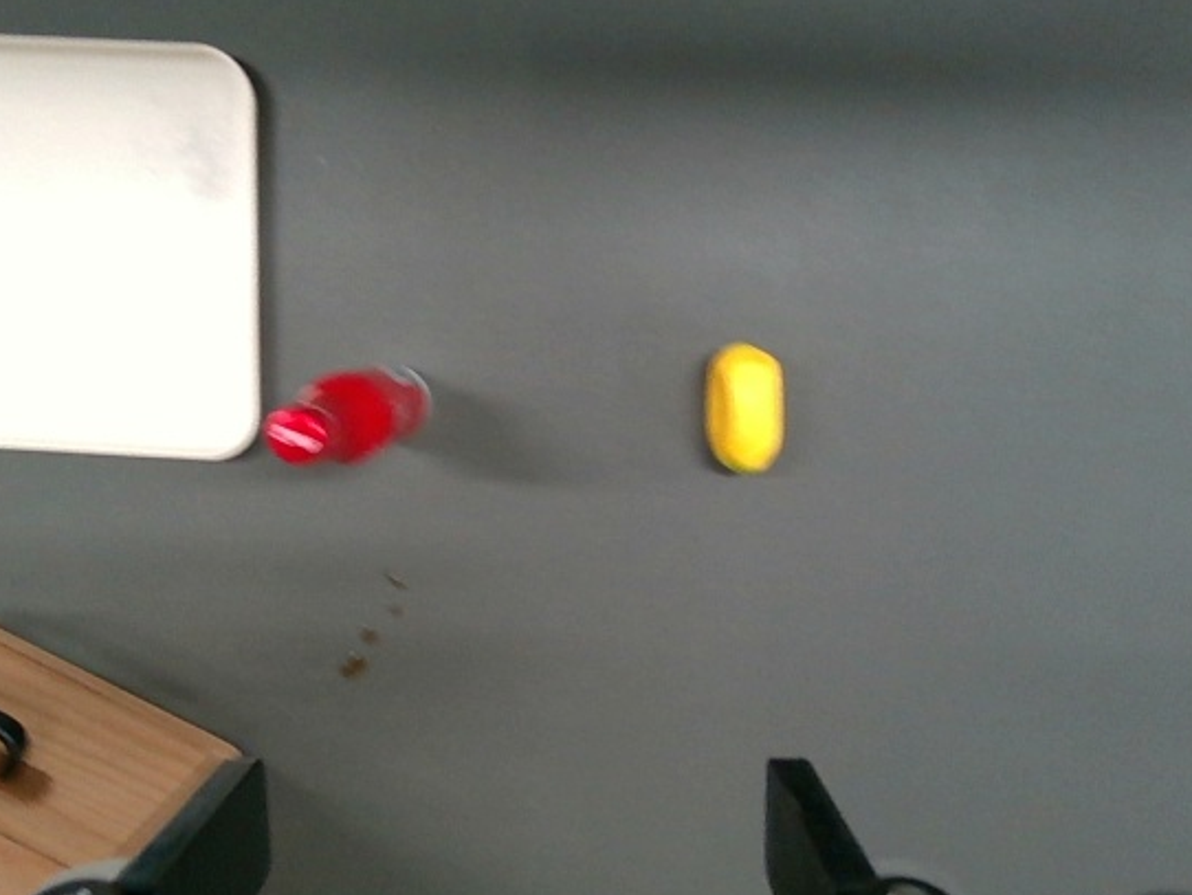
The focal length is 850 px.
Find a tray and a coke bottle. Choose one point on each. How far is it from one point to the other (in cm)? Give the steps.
Tray: at (45, 240), depth ~ 56.7 cm
Coke bottle: at (346, 416), depth ~ 43.3 cm
Offset across the image ~ 27.2 cm
Depth offset = 56.7 - 43.3 = 13.4 cm
Straight-line distance = sqrt(offset across the image**2 + depth offset**2) = sqrt(27.2**2 + 13.4**2) = 30.3 cm
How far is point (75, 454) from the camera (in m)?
0.594
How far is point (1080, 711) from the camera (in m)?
0.605
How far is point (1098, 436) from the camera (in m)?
0.569
